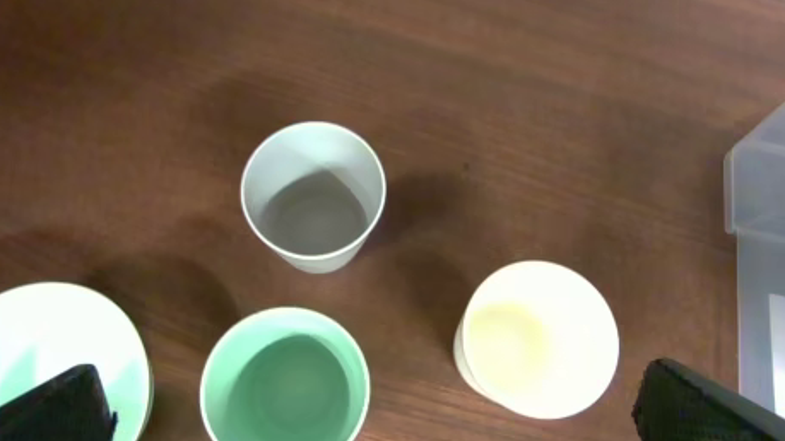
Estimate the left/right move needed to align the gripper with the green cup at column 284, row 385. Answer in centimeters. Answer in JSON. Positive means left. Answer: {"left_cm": 5.7}
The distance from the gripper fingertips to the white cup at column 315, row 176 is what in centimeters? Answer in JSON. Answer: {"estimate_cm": 27.0}
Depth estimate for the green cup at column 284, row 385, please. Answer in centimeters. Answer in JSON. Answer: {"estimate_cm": 33.3}
